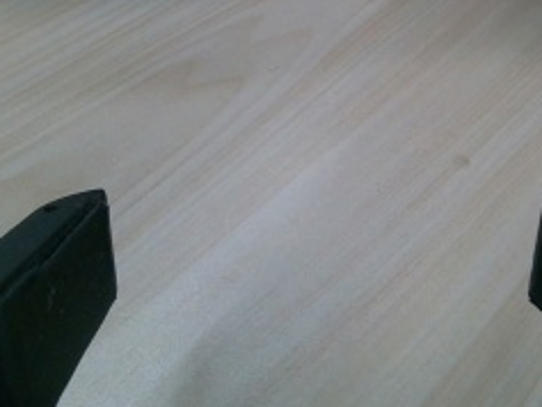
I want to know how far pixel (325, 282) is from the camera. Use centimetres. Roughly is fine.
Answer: 17 cm
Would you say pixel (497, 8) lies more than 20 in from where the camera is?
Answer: No
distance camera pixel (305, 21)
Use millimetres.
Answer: 219 mm
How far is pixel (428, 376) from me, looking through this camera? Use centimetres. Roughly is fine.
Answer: 16 cm
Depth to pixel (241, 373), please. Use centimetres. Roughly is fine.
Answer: 15 cm
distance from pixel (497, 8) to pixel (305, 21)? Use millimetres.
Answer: 93 mm
